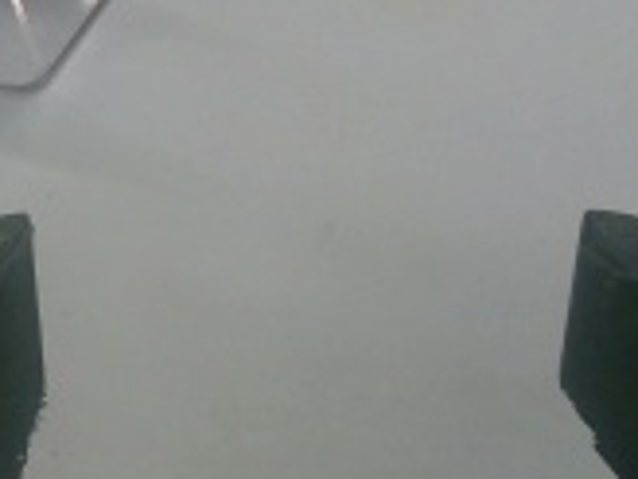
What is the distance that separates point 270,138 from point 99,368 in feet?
0.261

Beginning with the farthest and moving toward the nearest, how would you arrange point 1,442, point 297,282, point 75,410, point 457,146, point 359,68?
point 359,68, point 457,146, point 297,282, point 75,410, point 1,442

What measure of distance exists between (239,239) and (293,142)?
36 mm

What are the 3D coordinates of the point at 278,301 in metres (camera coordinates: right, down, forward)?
(-0.010, 0.014, 0.193)

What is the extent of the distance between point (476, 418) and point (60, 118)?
141mm

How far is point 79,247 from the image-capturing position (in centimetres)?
20.5

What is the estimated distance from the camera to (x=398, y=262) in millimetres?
200

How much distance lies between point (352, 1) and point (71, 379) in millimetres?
148

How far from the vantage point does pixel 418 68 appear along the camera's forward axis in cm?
24.5

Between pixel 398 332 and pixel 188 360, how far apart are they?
0.153 ft

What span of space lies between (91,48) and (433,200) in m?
0.117

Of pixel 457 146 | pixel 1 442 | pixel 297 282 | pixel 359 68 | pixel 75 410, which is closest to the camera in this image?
pixel 1 442

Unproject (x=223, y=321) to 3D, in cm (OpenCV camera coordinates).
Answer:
(-2.2, 1.9, 19.0)

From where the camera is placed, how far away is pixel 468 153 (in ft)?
0.729

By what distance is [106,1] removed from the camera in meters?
0.270

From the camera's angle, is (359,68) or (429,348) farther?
(359,68)

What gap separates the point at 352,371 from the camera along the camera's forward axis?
181mm

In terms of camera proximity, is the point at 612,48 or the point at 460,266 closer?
the point at 460,266

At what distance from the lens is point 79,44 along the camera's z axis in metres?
0.257

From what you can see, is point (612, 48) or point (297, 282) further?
point (612, 48)

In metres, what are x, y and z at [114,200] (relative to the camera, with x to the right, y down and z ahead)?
(-0.053, -0.010, 0.215)

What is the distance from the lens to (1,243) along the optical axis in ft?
0.299

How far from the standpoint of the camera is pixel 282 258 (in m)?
0.201
